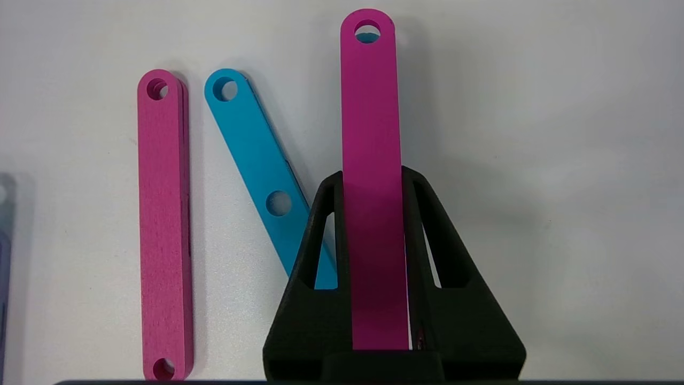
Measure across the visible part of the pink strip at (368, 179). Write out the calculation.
Real span ≈ 2.0 cm
Edge pixels: (343, 181), (401, 178)
Apparent span = sqrt((401 - 343)^2 + (181 - 178)^2) = 58 px
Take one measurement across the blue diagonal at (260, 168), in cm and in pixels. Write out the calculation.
Real span ≈ 1.8 cm
Edge pixels: (242, 177), (284, 158)
Apparent span = sqrt((284 - 242)^2 + (177 - 158)^2) = 46 px
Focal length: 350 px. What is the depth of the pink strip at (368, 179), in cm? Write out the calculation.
Distance = focal length * real span / apparent span = 350 * 2.0 / 58 = 12.1 cm
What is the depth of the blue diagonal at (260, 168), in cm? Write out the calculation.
Distance = focal length * real span / apparent span = 350 * 1.8 / 46 = 13.7 cm
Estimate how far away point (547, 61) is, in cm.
13.3
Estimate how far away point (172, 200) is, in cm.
13.8
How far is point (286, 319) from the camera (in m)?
0.08
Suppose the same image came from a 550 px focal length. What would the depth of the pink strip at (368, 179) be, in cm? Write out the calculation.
Distance = focal length * real span / apparent span = 550 * 2.0 / 58 = 19.0 cm
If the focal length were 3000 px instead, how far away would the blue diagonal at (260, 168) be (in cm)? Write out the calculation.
Distance = focal length * real span / apparent span = 3000 * 1.8 / 46 = 117.4 cm
